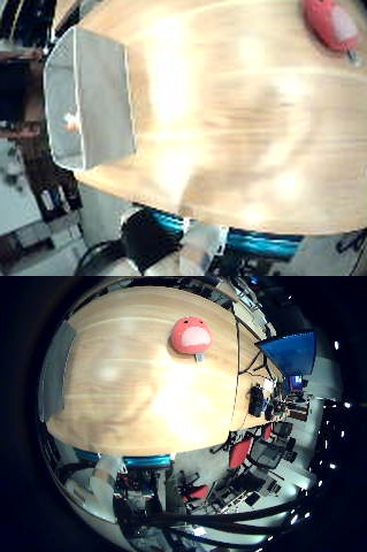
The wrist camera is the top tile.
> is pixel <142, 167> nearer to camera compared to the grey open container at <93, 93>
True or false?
false
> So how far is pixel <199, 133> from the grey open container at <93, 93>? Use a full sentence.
The distance from pixel <199, 133> to the grey open container at <93, 93> is 238 mm.
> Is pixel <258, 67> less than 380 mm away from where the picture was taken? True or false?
true
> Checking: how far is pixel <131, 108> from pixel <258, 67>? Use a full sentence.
The Euclidean distance from pixel <131, 108> to pixel <258, 67> measures 307 mm.
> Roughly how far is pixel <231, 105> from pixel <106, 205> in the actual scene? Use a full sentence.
The real-world distance between pixel <231, 105> and pixel <106, 205> is approximately 2102 mm.
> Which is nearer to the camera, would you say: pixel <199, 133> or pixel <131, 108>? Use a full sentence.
Of the two, pixel <199, 133> and pixel <131, 108>, the one nearest the camera is pixel <199, 133>.
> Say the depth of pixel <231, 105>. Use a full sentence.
Measured from the camera, pixel <231, 105> is 272 mm away.
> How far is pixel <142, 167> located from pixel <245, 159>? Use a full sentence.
A straight line from pixel <142, 167> to pixel <245, 159> would be 254 mm long.
